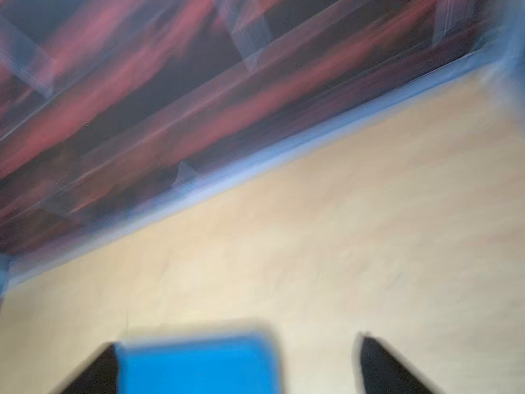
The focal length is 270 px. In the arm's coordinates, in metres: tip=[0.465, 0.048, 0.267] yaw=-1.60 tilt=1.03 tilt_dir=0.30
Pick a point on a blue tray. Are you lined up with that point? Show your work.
Blue tray: pixel (198, 387)
Going straight down, the gripper lands at: (348, 353)
Gap right in the image: about -0.200 m
Gap up in the image: about -0.040 m
Image right, in the arm's axes = (cos(yaw), sin(yaw)) = (cos(-1.60), sin(-1.60)) = (-0.029, -1.000)
Image up, in the arm's axes = (-sin(yaw), cos(yaw)) = (1.000, -0.029)
Move = gap right * image right + gap up * image up = -0.200 * (-0.029, -1.000) + (-0.040) * (1.000, -0.029) = (-0.034, 0.201) m
Goal = tip + move = (0.465, 0.048) + (-0.034, 0.201) = (0.431, 0.249) m
Distance to move = sqrt((-0.034)^2 + 0.201^2) = 0.204 m
Lined up (within 0.02 m)? 0.204 >= 0.02, so no
